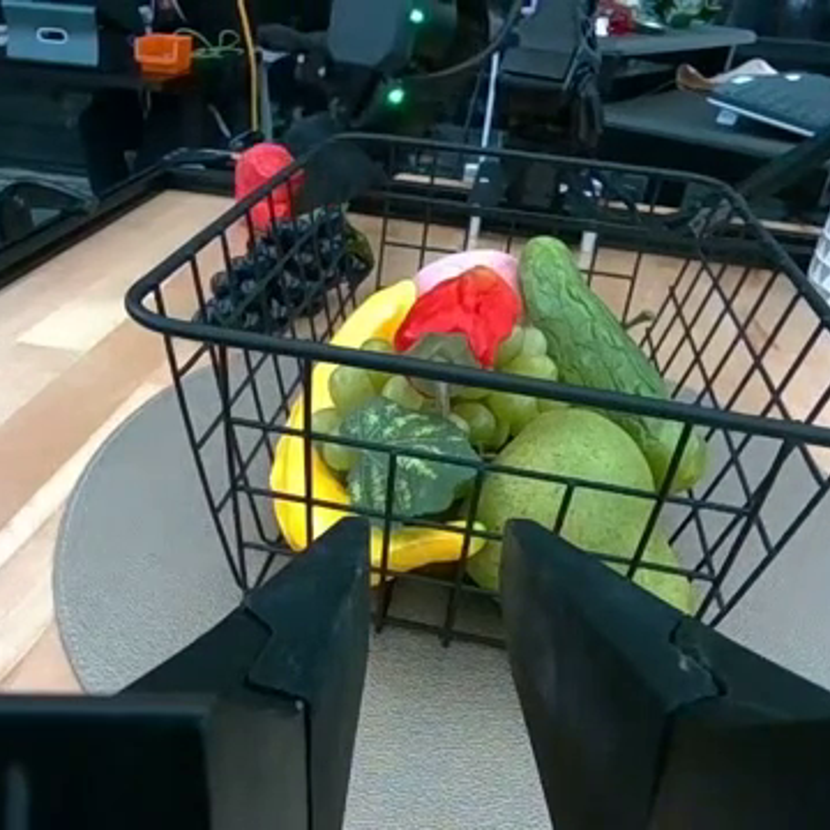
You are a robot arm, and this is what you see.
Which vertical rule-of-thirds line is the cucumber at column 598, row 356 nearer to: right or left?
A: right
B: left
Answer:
A
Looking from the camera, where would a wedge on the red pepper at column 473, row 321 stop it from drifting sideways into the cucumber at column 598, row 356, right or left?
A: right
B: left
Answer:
A
